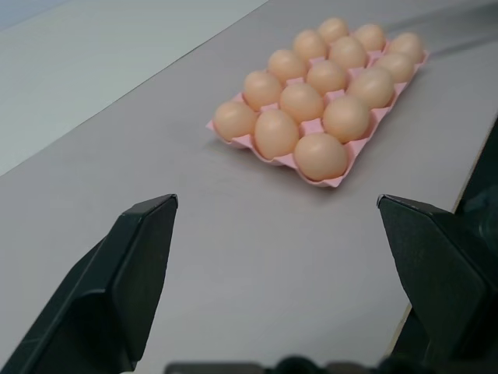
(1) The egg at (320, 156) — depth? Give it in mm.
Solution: 235 mm
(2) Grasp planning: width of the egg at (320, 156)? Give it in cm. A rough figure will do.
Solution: 4 cm
